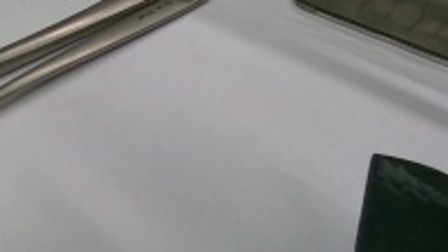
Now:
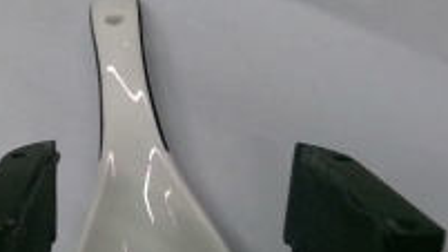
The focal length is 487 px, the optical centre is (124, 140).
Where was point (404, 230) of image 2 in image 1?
on the gripper
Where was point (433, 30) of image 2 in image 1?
out of view
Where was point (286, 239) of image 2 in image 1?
on the gripper
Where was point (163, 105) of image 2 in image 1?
out of view
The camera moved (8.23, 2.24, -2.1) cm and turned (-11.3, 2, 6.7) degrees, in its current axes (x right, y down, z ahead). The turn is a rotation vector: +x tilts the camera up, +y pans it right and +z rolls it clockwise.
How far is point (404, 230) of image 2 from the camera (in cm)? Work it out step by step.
In image 1: it moves with the camera, so can't triangulate
Estimated depth ≈ 6.4 cm
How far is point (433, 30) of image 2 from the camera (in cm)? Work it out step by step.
In image 1: out of view, so can't triangulate
Estimated depth ≈ 14.3 cm
